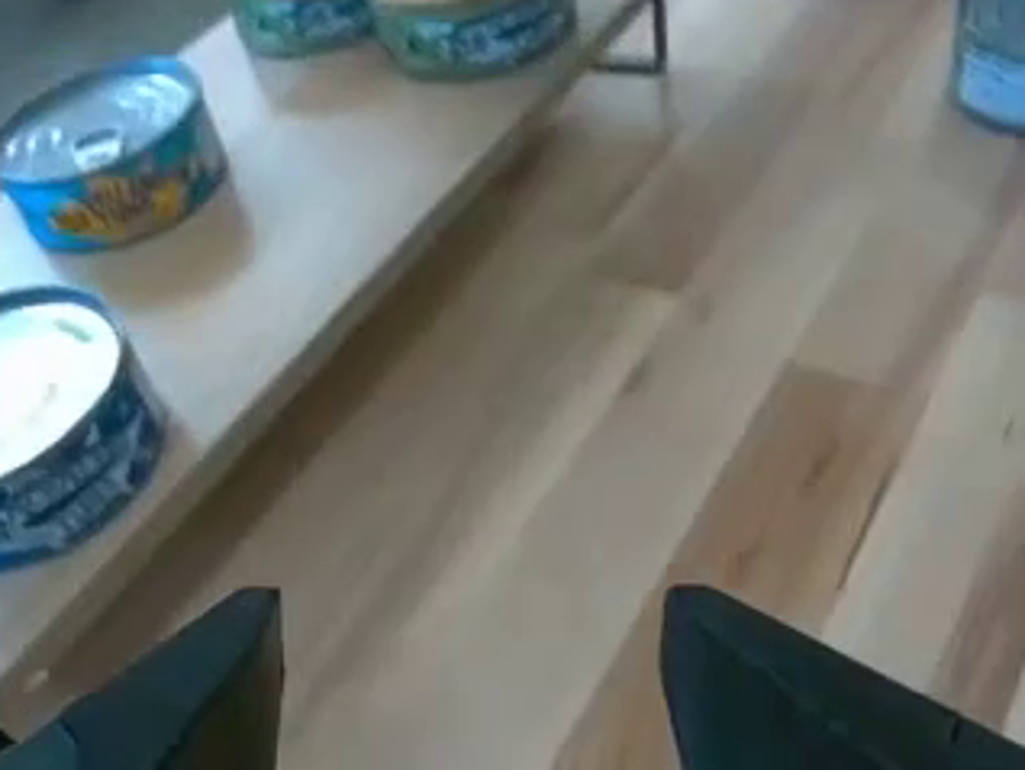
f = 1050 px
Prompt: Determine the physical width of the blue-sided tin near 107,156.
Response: 7.9 centimeters wide.

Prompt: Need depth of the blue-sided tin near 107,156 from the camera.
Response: Around 37.0 centimeters.

